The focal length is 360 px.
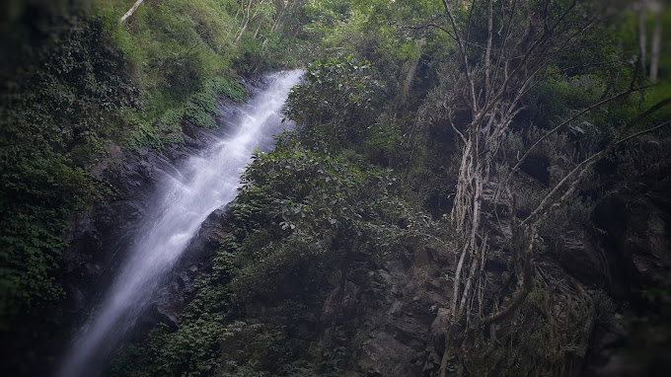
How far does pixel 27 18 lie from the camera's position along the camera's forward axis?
2.24 m

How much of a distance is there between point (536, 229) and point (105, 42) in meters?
10.7

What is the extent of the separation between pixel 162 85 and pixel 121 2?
2.50m

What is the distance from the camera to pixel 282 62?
741 inches

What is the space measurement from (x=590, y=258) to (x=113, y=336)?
32.5 feet

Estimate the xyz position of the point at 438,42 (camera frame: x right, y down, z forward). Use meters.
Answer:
(3.42, -4.82, 11.88)

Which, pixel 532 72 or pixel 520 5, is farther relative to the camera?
pixel 520 5

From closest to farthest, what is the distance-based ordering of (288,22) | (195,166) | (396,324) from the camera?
(396,324)
(195,166)
(288,22)

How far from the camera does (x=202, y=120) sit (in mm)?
12883

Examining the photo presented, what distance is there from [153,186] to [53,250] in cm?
310

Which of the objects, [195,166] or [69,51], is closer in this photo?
[69,51]

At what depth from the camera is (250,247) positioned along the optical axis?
28.7ft

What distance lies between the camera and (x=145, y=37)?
1125cm

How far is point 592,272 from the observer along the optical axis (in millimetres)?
6547

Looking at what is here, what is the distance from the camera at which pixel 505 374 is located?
5.32 m

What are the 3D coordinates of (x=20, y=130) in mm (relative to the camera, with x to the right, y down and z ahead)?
(-6570, -1203, 7473)

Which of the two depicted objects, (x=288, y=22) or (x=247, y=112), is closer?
(x=247, y=112)

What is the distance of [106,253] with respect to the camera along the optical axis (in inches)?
335

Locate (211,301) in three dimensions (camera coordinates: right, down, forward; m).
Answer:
(-2.81, 2.56, 8.13)

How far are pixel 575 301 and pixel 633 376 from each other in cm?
491

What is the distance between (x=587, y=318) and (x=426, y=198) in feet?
14.2

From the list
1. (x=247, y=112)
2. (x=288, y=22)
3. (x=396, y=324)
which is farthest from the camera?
(x=288, y=22)

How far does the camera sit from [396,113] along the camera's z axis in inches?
436
